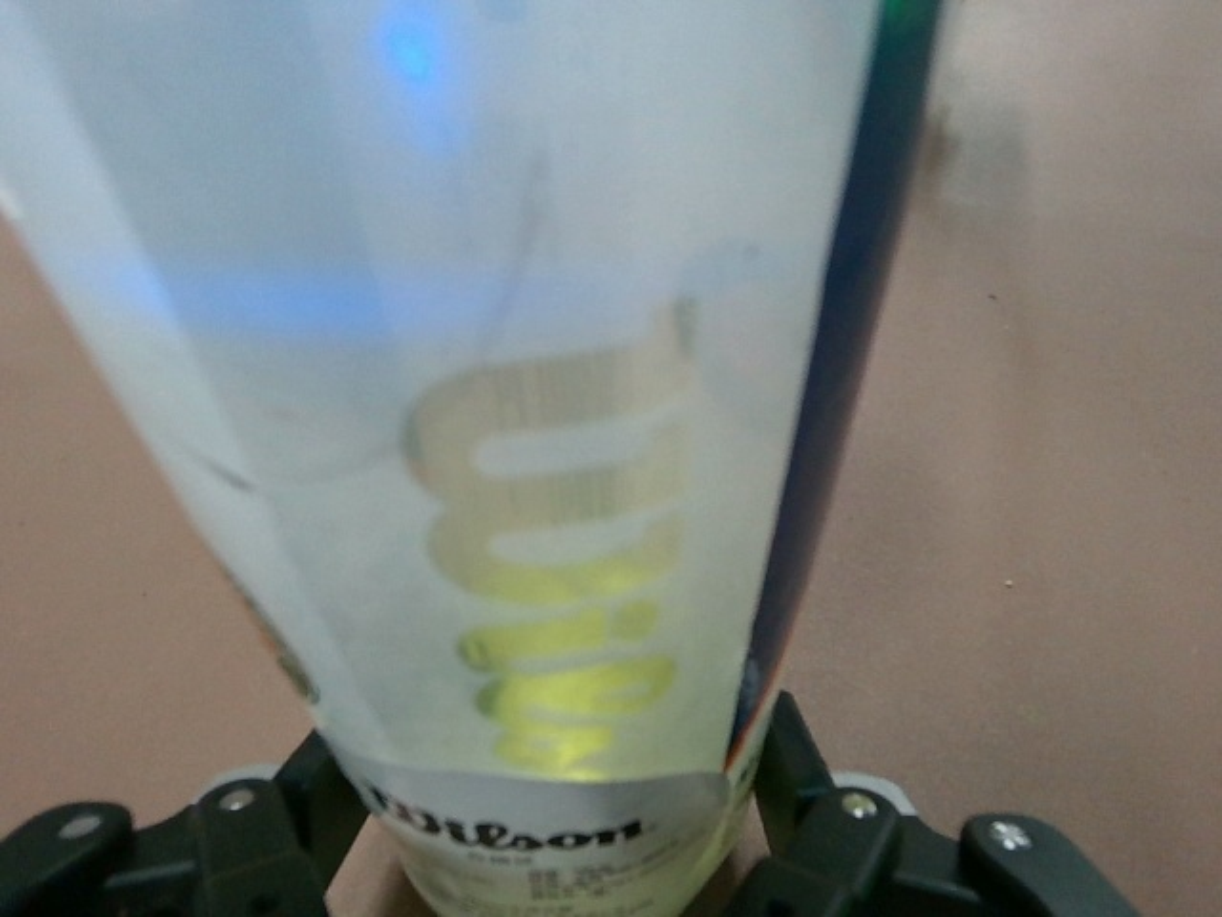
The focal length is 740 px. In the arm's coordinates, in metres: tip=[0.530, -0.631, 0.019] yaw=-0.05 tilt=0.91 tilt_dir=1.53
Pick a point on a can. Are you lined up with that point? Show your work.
Can: at (556, 423)
Spot straight below the gripper: (576, 782)
Offset right in the picture ≈ 0.009 m, after correcting for the viewing angle (in raw pixels, the point is left of the landing spot)
Offset up in the picture ≈ -0.027 m, after correcting for the viewing angle (in raw pixels, the point is above the landing spot)
Picture right, in the arm's axes = (cos(yaw), sin(yaw)) = (cos(-0.05), sin(-0.05)) = (0.999, -0.050)
Picture up, in the arm's axes = (-sin(yaw), cos(yaw)) = (0.050, 0.999)
Move = offset right × picture right + offset up × picture up = 0.009 × (0.999, -0.050) + (-0.027) × (0.050, 0.999) = (0.008, -0.027) m
New position = tip + move = (0.530, -0.631) + (0.008, -0.027) = (0.538, -0.658) m
Length of the move = √(0.008² + (-0.027)²) = 0.028 m
Lined up (within 0.02 m)? 0.028 ≥ 0.02, so no
